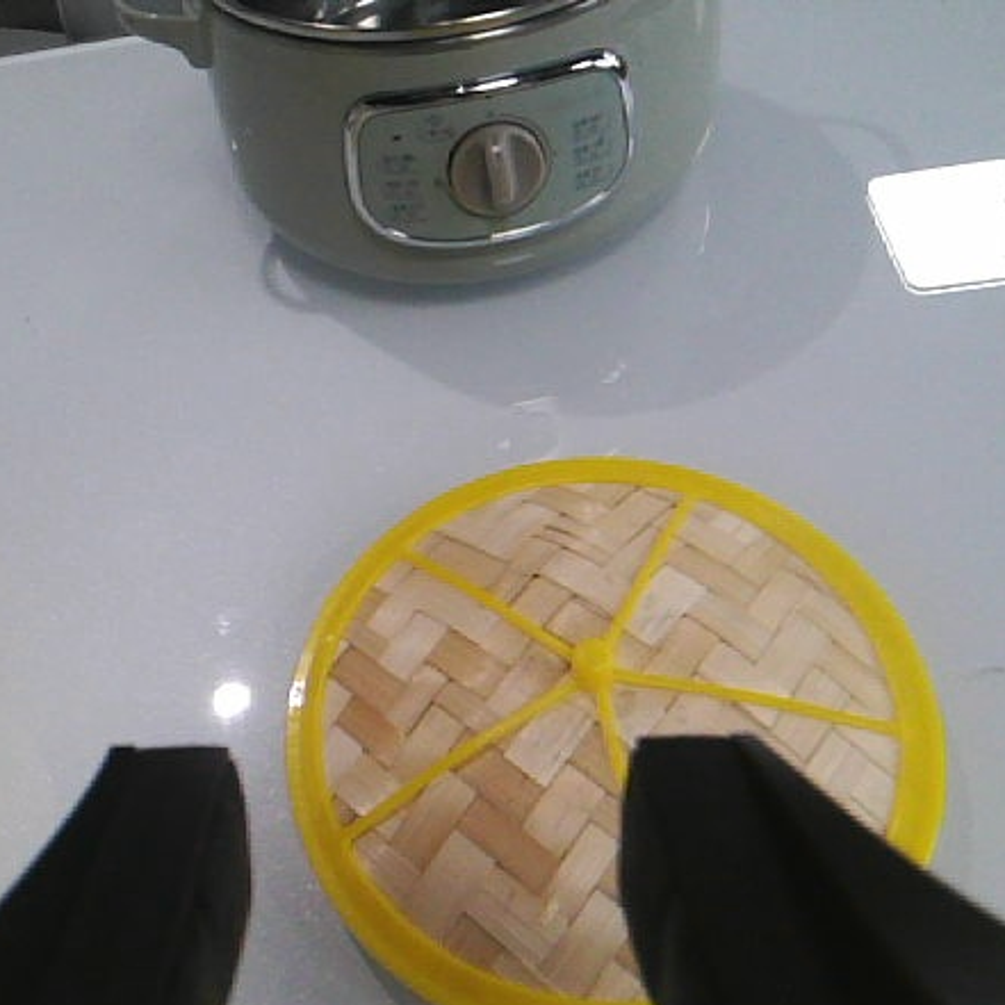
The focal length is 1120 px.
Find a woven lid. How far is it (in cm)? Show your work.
Position in the image: (561, 614)
Endpoints: (347, 919), (846, 559)
Span in the image = √((846 − 347)² + (919 − 559)²) = 615 px
Physical span ≈ 22.0 cm
Distance = focal length × physical span / span in the image = 1120 × 22.0 / 615 = 40.1 cm
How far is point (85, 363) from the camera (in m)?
0.568
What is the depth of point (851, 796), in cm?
35.7
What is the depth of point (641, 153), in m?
0.504
